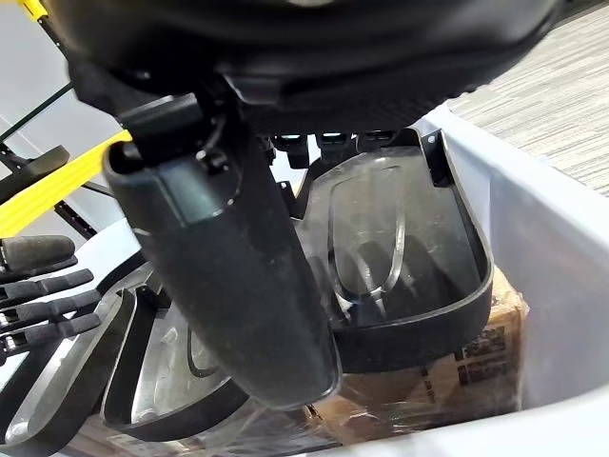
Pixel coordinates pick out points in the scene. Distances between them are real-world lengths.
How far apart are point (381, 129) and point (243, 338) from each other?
0.060 m

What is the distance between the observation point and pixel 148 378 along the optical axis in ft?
0.914

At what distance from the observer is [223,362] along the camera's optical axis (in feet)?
0.254

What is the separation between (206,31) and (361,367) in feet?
0.390

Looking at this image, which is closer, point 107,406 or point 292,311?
point 292,311

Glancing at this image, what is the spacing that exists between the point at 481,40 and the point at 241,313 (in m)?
0.067

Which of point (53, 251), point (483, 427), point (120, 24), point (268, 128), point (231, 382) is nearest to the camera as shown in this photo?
point (120, 24)

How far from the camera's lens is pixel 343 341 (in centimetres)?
11.2

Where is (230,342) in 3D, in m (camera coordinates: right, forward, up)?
(-0.018, 0.072, -0.026)

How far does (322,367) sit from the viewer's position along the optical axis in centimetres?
8.6

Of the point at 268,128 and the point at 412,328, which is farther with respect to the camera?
the point at 412,328

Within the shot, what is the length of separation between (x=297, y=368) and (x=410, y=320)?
60 millimetres

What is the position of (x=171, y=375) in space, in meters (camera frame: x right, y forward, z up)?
(-0.123, 0.273, -0.130)

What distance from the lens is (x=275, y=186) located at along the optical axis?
0.224ft

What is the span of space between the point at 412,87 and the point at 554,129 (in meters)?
1.336

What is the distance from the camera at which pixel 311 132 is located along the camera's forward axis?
0.066m

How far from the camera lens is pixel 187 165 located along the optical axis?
0.171 feet

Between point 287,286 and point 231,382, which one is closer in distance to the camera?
point 287,286

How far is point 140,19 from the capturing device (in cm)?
4.1

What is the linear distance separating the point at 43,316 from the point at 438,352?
335 mm

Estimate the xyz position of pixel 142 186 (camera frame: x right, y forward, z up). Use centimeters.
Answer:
(-2.9, 5.2, 0.9)

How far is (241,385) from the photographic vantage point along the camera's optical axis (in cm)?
8.3

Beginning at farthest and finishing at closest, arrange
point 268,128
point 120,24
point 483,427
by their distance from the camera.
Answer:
point 483,427
point 268,128
point 120,24
